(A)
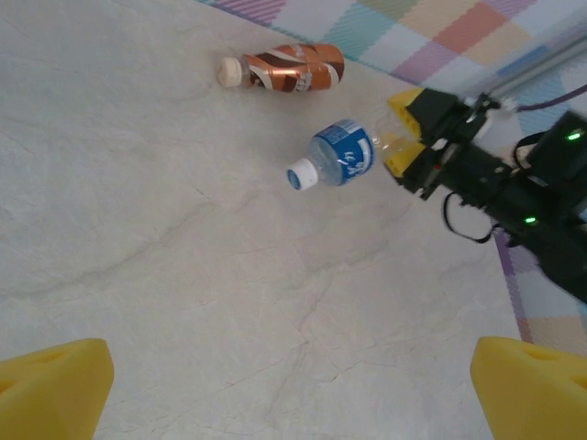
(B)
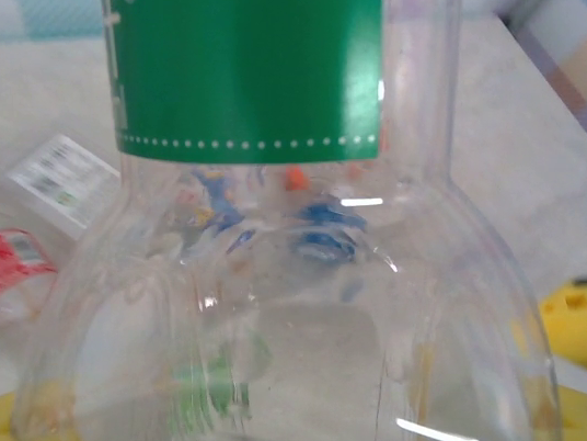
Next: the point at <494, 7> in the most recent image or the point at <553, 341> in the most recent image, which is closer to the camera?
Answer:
The point at <553, 341> in the most recent image, by the look of it.
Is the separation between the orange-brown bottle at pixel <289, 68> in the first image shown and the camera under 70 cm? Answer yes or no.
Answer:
yes
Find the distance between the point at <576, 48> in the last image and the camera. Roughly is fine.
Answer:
About 70 cm from the camera.
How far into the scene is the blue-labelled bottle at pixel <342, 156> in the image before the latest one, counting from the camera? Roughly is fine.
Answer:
About 37 cm.
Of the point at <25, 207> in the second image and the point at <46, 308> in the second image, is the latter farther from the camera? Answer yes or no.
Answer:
no
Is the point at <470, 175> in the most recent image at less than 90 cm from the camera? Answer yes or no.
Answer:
yes
